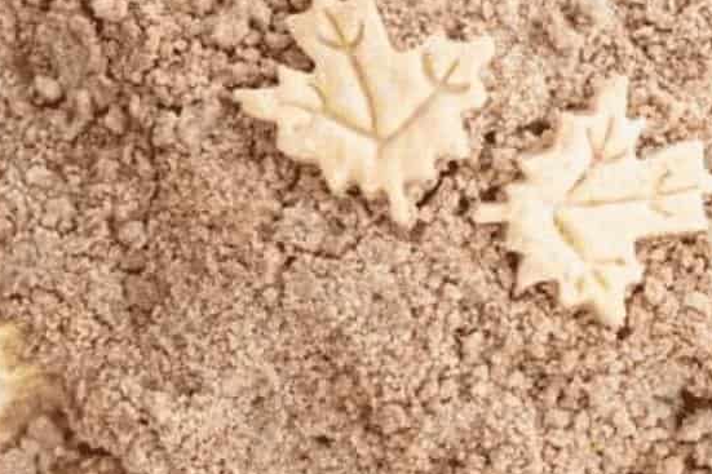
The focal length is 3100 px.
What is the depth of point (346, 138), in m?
0.620
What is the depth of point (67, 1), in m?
0.644
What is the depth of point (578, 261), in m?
0.623
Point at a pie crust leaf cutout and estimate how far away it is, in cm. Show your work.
Position in the image: (372, 101)
Edges: (281, 66), (467, 147)
Apparent span = sqrt((467 - 281)^2 + (147 - 66)^2) = 203 px
True span ≈ 4.1 cm
Depth = focal length * true span / apparent span = 3100 * 4.1 / 203 = 62.6 cm
